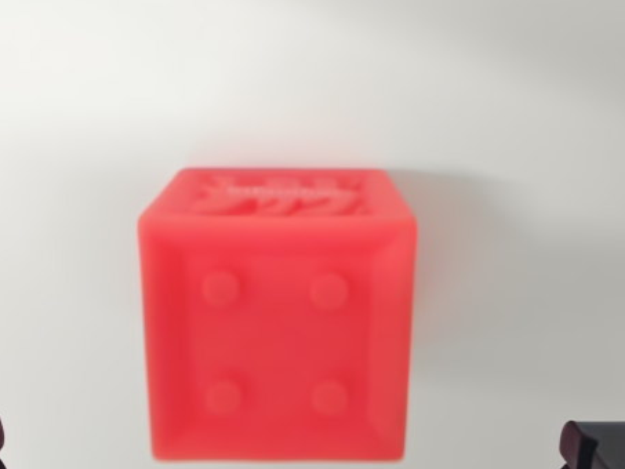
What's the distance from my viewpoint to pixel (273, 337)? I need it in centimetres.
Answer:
14.1 cm
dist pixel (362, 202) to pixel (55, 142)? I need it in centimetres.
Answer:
8.4 cm
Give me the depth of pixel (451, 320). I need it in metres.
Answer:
0.195 m
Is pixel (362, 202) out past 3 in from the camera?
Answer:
Yes
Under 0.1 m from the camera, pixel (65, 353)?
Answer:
No
